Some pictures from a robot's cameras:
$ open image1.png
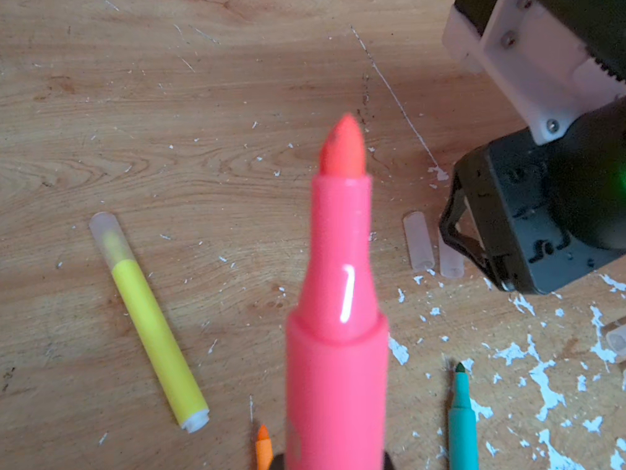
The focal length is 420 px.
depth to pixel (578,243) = 0.18 m
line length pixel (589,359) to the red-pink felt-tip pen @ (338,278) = 0.29 m
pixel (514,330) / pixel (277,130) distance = 0.22 m
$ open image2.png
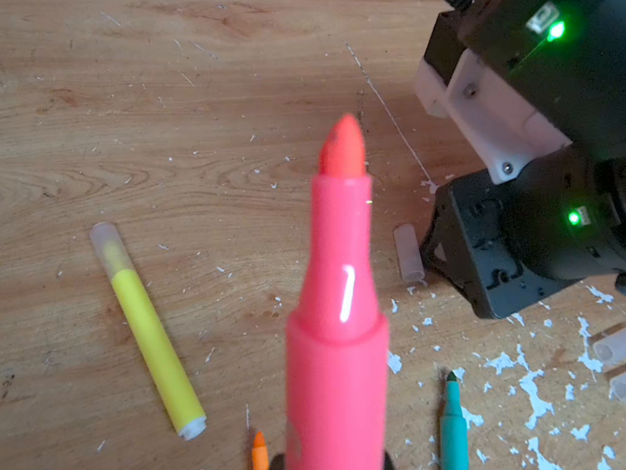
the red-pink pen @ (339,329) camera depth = 0.05 m
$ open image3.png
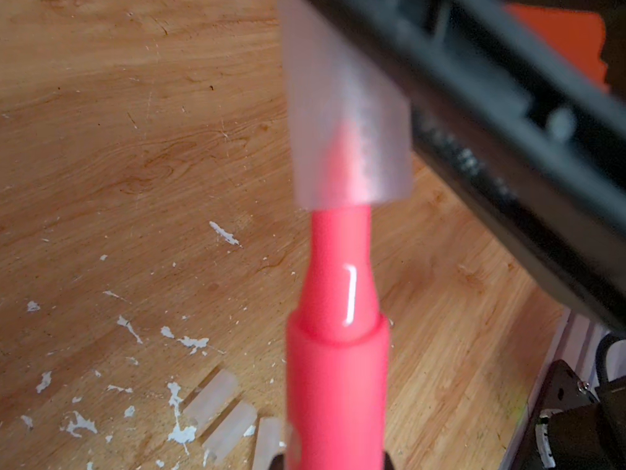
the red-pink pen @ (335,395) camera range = 0.05 m
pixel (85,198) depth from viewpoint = 0.31 m
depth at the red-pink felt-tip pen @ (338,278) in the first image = 0.05 m
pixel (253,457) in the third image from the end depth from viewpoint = 0.22 m
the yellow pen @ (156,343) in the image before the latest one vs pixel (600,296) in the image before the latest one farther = pixel (600,296) in the image before the latest one
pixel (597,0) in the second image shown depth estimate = 0.10 m
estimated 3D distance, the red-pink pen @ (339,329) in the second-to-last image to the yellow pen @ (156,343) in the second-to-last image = 0.21 m
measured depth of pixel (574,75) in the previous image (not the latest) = 0.11 m
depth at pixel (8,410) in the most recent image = 0.23 m
